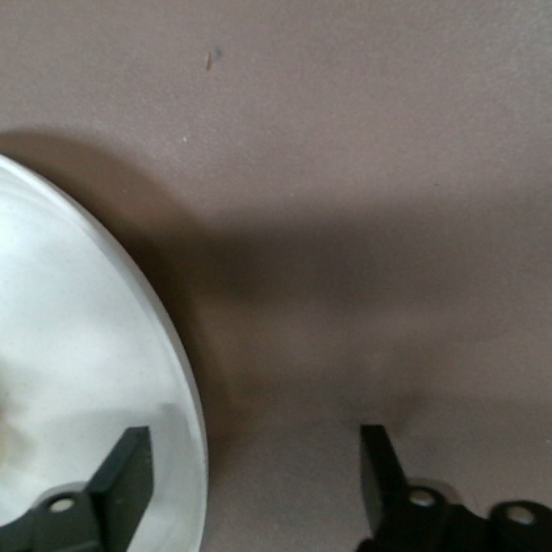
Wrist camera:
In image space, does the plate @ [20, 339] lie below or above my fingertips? Above.
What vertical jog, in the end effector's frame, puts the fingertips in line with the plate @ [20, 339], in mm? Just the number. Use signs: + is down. -26
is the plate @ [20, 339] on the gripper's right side No.
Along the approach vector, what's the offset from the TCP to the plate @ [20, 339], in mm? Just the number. 36
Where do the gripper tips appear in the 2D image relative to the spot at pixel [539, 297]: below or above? Below.
